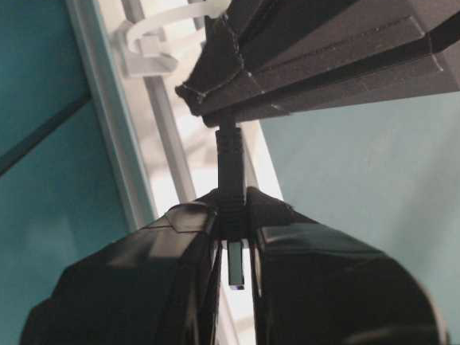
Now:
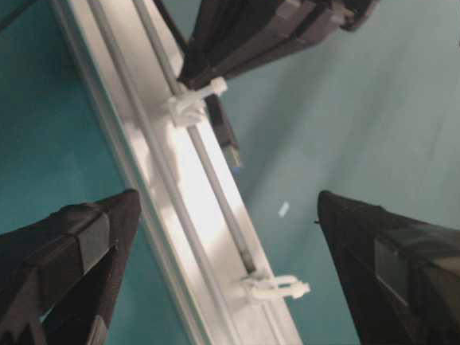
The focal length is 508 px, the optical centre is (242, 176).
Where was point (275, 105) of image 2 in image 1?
[393, 257]
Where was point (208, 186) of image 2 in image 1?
out of view
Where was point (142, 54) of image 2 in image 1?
hidden
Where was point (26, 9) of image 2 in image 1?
[55, 123]
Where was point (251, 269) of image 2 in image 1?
out of view
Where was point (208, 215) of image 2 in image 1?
out of view
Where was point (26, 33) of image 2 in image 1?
[50, 163]
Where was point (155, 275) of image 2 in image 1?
out of view
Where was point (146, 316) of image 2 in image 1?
out of view
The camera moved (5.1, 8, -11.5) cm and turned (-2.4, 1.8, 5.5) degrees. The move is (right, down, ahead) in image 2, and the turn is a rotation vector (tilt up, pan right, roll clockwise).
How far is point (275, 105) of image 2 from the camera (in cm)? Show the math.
Same point in image 1: (393, 257)
Lens distortion: small
Corrected for the turn = (393, 257) rotated by (2.4, -1.8, -5.5) degrees = (381, 221)
Parallax in y = 221 - 105 = 116 px
Pixels from centre = 221 - 176 = 45 px
Depth = (focal length × move down - pixels from centre × move ahead) / parallax = (508 × 8 - 45 × (-11.5)) / 116 = (4064 - (-517.5)) / 116 = 4581.5 / 116 = 39.5 cm
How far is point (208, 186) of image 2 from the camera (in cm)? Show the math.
Same point in image 1: out of view, so can't triangulate
Depth ≈ 31.6 cm
